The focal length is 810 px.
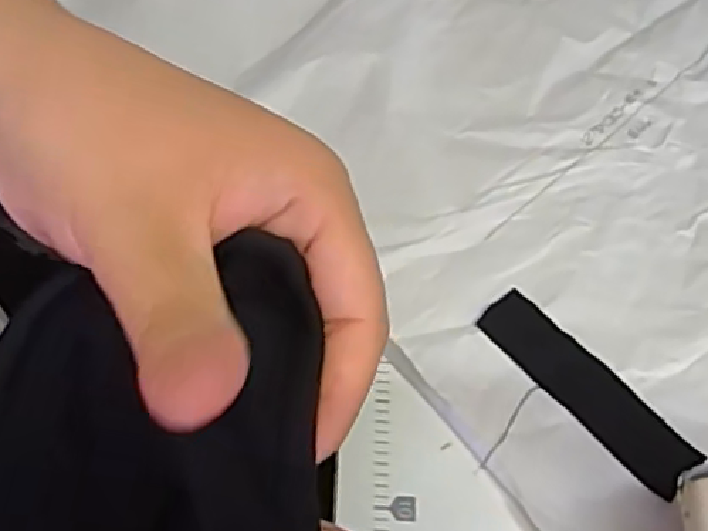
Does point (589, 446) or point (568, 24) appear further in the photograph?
point (568, 24)

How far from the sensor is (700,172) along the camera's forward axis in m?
0.46

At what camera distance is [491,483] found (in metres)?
0.37

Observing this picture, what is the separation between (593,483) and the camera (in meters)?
0.37

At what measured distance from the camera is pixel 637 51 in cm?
49.4

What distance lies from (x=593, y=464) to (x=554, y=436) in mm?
22

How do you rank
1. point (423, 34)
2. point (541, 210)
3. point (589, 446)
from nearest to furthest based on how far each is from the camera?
point (589, 446), point (541, 210), point (423, 34)

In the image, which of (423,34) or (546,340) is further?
(423,34)

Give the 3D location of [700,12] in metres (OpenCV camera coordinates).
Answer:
(0.218, -0.160, 0.505)

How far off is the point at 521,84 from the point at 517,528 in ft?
0.85

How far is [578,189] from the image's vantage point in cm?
45.1

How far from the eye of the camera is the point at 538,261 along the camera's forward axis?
428mm

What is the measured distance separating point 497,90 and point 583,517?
0.25 m

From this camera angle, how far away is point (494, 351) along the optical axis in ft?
1.32

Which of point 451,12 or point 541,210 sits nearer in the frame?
point 541,210

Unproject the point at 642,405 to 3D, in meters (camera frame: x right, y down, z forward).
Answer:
(0.140, 0.068, 0.390)

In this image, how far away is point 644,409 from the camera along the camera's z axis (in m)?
0.39

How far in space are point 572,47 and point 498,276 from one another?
170 millimetres

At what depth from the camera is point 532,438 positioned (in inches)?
14.91

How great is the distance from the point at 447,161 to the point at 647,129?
123mm

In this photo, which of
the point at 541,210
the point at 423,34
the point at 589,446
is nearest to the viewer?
the point at 589,446

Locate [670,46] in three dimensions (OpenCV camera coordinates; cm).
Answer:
(19.5, -13.5, 49.3)

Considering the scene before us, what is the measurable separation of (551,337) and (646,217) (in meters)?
0.10
